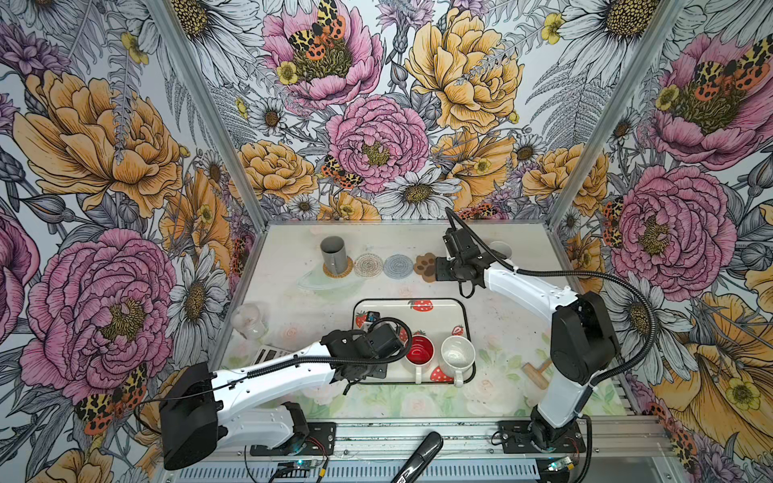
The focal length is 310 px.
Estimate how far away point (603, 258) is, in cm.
99.2
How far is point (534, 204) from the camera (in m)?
1.233
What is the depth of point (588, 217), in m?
1.072
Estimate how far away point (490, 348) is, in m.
0.907
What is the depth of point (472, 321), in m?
0.968
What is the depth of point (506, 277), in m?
0.608
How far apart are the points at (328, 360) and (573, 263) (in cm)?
102.6
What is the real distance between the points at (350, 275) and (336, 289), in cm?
6.7
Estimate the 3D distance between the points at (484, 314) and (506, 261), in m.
0.388
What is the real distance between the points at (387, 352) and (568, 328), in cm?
32.9
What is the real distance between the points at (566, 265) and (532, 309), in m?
0.727
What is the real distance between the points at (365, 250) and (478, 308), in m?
0.460
